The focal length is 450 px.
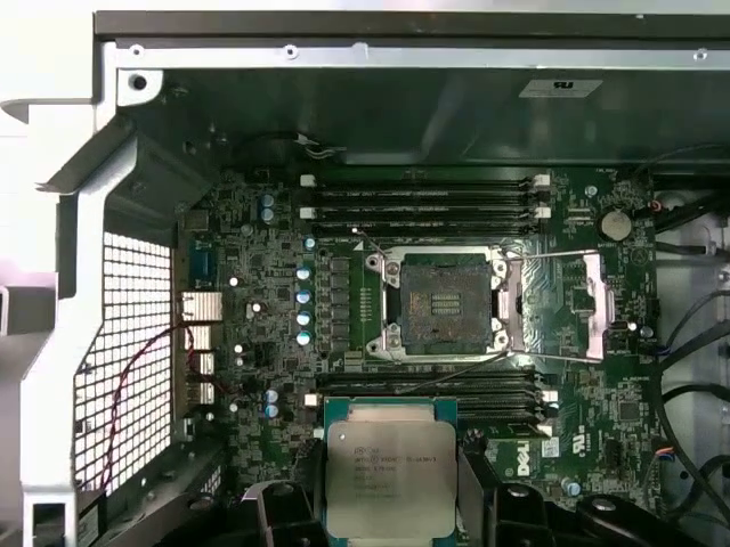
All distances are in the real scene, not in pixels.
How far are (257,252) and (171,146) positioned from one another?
0.114m

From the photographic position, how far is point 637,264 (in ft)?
0.990

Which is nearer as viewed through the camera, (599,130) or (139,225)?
(139,225)

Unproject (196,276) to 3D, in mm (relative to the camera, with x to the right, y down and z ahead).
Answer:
(-105, -2, 285)

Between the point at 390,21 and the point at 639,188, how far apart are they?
23.8 centimetres

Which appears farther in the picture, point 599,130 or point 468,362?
point 468,362

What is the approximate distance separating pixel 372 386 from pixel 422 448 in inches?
5.72

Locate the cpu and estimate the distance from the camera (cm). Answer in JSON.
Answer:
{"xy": [388, 467], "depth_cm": 14.9}

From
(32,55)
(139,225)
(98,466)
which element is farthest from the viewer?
(139,225)

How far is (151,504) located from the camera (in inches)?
8.05

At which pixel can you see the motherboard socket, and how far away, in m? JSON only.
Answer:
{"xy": [443, 303], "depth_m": 0.295}

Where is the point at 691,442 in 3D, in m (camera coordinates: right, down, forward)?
(0.229, 0.114, 0.311)

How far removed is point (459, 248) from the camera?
0.297m

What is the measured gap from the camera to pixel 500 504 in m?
0.104

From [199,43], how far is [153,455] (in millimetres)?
195

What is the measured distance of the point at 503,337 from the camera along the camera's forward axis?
0.956 feet

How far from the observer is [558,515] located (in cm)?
10.9

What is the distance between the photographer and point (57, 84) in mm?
144

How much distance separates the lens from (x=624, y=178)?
30.3 cm
